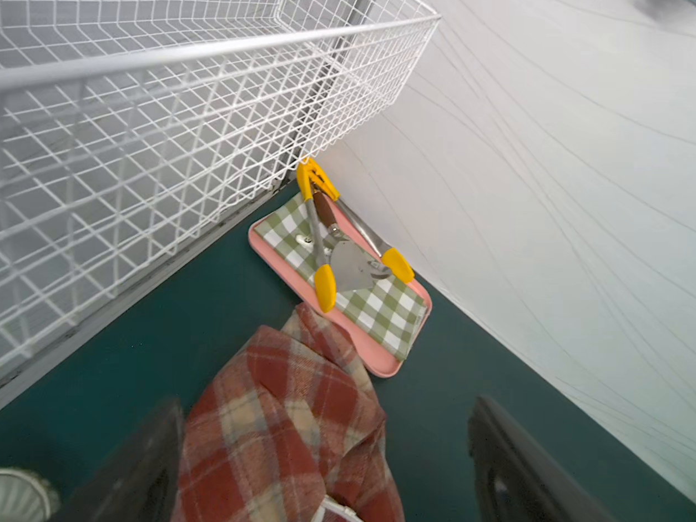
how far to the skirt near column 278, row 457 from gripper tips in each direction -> left 49 millimeters, then down 279 millimeters, then forward 167 millimeters
